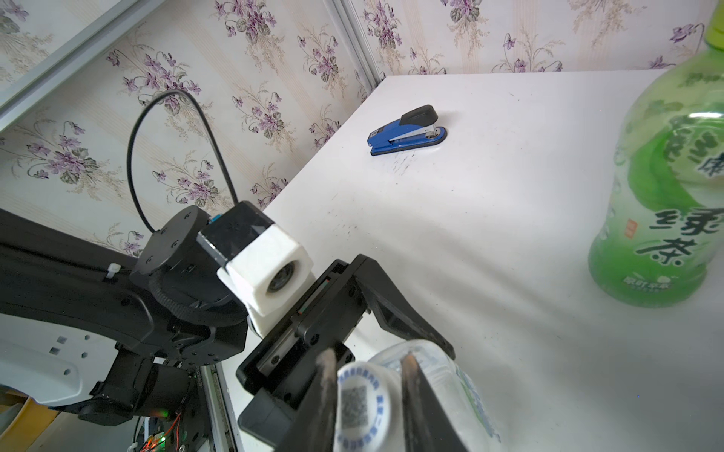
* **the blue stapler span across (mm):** 56
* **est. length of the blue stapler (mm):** 137
